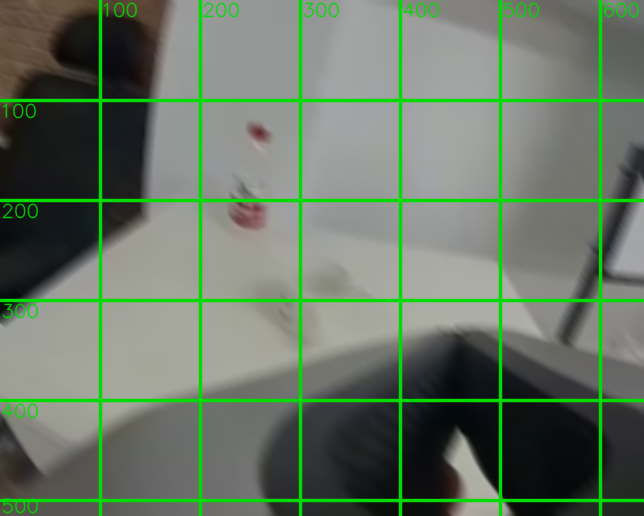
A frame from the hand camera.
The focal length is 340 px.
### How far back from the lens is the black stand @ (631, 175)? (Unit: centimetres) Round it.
51 centimeters

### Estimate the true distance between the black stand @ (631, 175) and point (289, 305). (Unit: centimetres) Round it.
70 centimeters

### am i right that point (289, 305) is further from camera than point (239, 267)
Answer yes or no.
no

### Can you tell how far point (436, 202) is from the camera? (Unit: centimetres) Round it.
92 centimeters

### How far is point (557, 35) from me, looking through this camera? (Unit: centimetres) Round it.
63 centimeters

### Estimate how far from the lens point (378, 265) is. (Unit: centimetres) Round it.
72 centimeters

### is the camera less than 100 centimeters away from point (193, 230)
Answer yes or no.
yes

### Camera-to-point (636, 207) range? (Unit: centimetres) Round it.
54 centimeters

